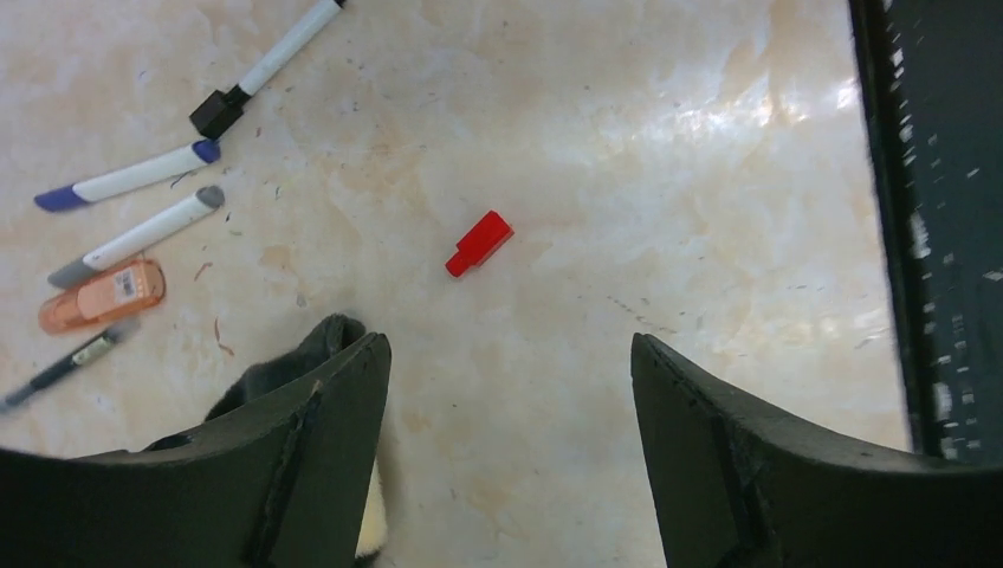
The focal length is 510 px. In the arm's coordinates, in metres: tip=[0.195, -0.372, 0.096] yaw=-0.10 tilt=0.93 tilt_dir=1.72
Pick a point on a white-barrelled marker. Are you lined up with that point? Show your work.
White-barrelled marker: pixel (200, 204)
Going straight down, the gripper lands at: (569, 330)
Error right in the picture ≈ -0.192 m
Error up in the picture ≈ 0.063 m
Picture right, in the arm's axes = (cos(yaw), sin(yaw)) = (cos(-0.10), sin(-0.10)) = (0.995, -0.100)
Picture up, in the arm's axes = (-sin(yaw), cos(yaw)) = (0.100, 0.995)
Move = error right × picture right + error up × picture up = -0.192 × (0.995, -0.100) + 0.063 × (0.100, 0.995) = (-0.185, 0.082) m
Target = tip + move = (0.195, -0.372) + (-0.185, 0.082) = (0.010, -0.290) m
Length of the move = √((-0.185)² + 0.082²) = 0.202 m
Lined up (within 0.02 m)? 0.202 ≥ 0.02, so no
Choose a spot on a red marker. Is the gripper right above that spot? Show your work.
Red marker: pixel (492, 231)
Going straight down, the gripper lands at: (569, 330)
Error right in the picture ≈ -0.033 m
Error up in the picture ≈ 0.044 m
Picture right, in the arm's axes = (cos(yaw), sin(yaw)) = (cos(-0.10), sin(-0.10)) = (0.995, -0.100)
Picture up, in the arm's axes = (-sin(yaw), cos(yaw)) = (0.100, 0.995)
Move = error right × picture right + error up × picture up = -0.033 × (0.995, -0.100) + 0.044 × (0.100, 0.995) = (-0.028, 0.047) m
Target = tip + move = (0.195, -0.372) + (-0.028, 0.047) = (0.167, -0.325) m
Length of the move = √((-0.028)² + 0.047²) = 0.055 m
Lined up (within 0.02 m)? 0.055 ≥ 0.02, so no
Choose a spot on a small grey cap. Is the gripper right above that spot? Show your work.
Small grey cap: pixel (75, 272)
Going straight down, the gripper lands at: (569, 330)
Error right in the picture ≈ -0.281 m
Error up in the picture ≈ 0.027 m
Picture right, in the arm's axes = (cos(yaw), sin(yaw)) = (cos(-0.10), sin(-0.10)) = (0.995, -0.100)
Picture up, in the arm's axes = (-sin(yaw), cos(yaw)) = (0.100, 0.995)
Move = error right × picture right + error up × picture up = -0.281 × (0.995, -0.100) + 0.027 × (0.100, 0.995) = (-0.277, 0.055) m
Target = tip + move = (0.195, -0.372) + (-0.277, 0.055) = (-0.082, -0.317) m
Length of the move = √((-0.277)² + 0.055²) = 0.282 m
Lined up (within 0.02 m)? 0.282 ≥ 0.02, so no
